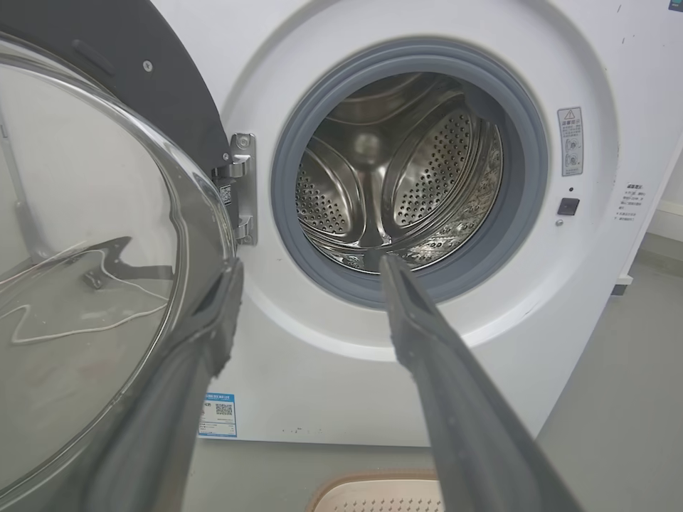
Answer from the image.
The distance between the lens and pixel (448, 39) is 36.5 centimetres.
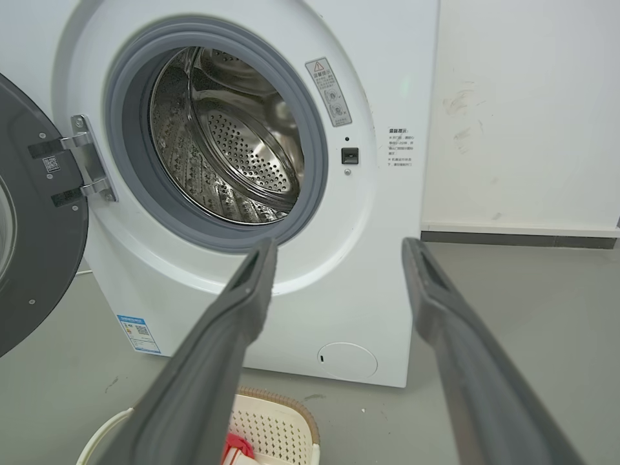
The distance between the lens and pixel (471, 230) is 102.4 centimetres.
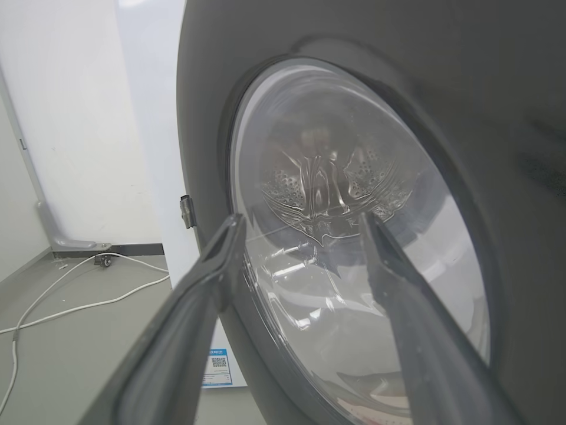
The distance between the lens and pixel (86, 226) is 115.7 centimetres.
